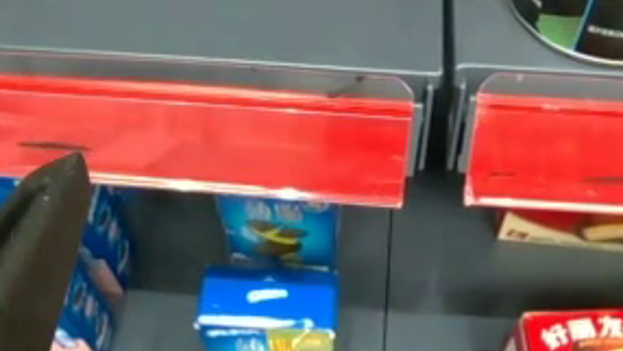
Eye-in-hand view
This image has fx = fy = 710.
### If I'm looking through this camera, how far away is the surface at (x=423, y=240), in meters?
0.670 m

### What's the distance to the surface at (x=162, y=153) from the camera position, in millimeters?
264 mm

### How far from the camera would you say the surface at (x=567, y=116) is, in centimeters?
24.8 cm

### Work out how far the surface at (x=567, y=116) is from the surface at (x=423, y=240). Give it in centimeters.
43.0 cm

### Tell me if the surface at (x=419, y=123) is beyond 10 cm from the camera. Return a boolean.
true

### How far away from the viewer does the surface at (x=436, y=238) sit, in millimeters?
671 mm

